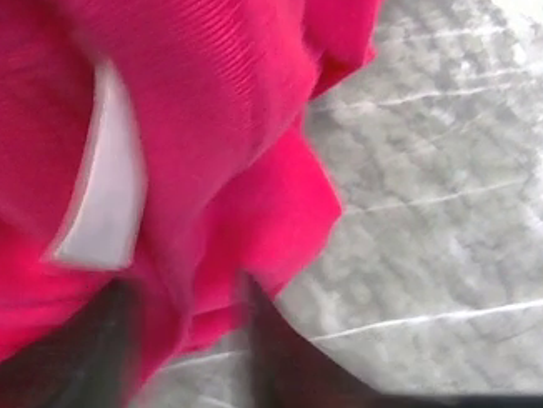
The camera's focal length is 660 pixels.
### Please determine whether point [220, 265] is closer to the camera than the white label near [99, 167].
No

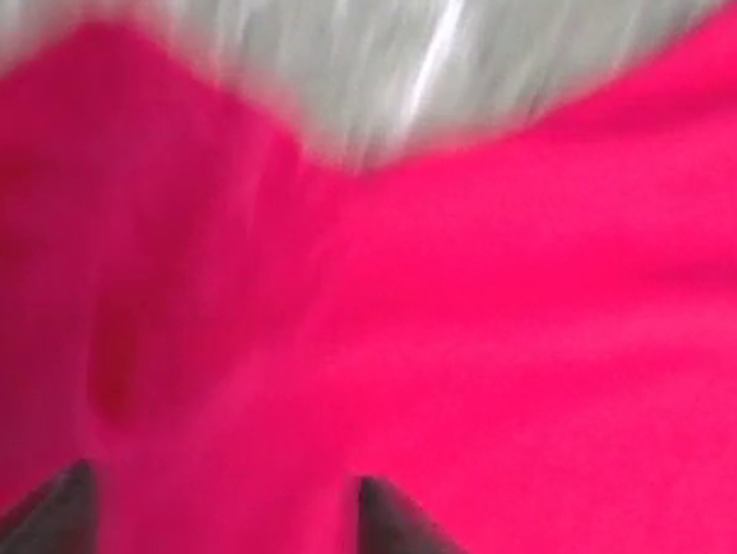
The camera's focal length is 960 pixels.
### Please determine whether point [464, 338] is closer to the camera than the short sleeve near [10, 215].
No

